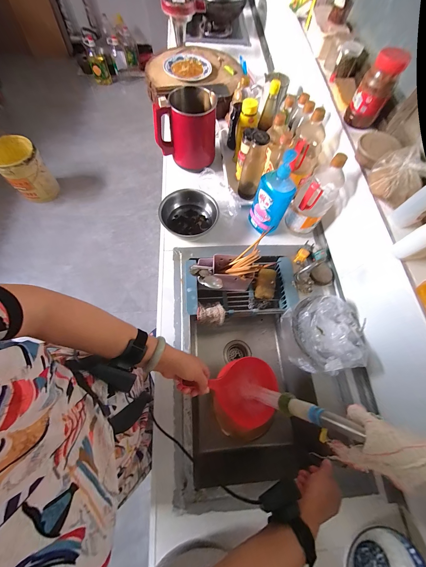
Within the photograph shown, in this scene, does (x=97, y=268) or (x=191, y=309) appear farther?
(x=97, y=268)

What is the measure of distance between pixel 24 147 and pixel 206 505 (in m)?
2.357

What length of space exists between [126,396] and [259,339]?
0.617 m

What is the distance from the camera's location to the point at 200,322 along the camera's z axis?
73.4 centimetres

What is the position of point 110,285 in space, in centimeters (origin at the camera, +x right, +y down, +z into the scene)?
(-72.4, 1.2, 153.6)

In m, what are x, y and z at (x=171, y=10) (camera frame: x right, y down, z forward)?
(-0.199, -1.292, 1.032)

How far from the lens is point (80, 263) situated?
1.622 meters

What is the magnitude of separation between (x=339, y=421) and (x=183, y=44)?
176.2cm

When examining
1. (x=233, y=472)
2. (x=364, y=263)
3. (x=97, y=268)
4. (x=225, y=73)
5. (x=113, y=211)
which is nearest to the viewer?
(x=233, y=472)

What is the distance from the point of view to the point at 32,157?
1537 millimetres

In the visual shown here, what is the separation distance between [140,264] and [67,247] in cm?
60.0

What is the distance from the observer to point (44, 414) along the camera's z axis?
0.235m

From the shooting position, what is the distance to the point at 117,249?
66.26 inches

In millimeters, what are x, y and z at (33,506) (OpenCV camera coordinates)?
(-151, 189, 184)

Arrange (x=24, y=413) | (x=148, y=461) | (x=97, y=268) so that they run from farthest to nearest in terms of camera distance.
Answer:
1. (x=97, y=268)
2. (x=148, y=461)
3. (x=24, y=413)

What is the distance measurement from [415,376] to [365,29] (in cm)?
120.0

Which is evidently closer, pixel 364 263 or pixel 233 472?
pixel 233 472

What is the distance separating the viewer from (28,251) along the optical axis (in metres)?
1.671

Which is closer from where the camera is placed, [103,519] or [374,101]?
[103,519]

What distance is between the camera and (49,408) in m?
0.247

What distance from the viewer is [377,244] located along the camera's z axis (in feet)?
2.106

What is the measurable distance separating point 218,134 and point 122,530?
2041 millimetres

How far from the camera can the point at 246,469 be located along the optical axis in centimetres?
60.4
